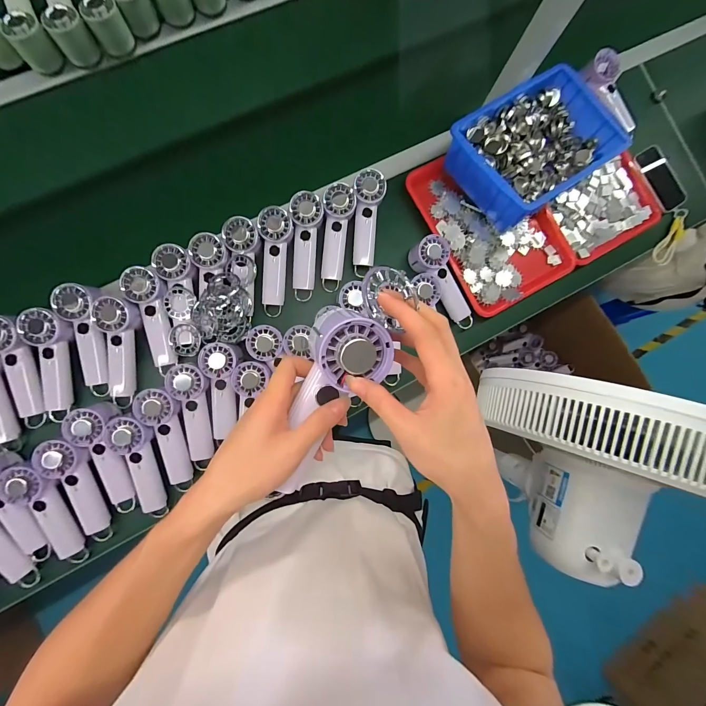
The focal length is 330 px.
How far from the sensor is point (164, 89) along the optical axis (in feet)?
2.433

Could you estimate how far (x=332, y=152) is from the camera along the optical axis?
2.423ft

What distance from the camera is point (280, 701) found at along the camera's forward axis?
190 mm

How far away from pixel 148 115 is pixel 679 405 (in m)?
1.055

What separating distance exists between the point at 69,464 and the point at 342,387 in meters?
0.558

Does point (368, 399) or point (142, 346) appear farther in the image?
point (142, 346)

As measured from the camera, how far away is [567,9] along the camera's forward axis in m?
0.510

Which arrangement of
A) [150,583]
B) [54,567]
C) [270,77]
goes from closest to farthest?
[150,583] → [54,567] → [270,77]

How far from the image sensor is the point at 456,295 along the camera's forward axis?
0.657m

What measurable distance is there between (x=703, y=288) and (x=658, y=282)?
0.317 feet

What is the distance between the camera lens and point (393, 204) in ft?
2.239

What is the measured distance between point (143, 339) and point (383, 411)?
54.5 cm

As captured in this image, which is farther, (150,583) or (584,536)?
(584,536)

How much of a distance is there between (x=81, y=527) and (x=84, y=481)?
0.080 meters

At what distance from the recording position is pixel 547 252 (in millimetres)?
714

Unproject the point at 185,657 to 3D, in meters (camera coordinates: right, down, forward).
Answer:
(-0.114, 0.206, 0.223)

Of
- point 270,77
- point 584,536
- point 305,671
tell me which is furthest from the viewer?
point 270,77

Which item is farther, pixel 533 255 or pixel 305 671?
pixel 533 255

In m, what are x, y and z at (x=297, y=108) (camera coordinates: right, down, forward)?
(-0.116, -0.514, 0.694)

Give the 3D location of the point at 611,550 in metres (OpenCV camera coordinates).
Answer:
(0.312, 0.237, 0.397)

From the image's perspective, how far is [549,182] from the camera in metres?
0.601

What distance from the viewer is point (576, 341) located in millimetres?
1231

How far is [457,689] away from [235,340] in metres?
0.527
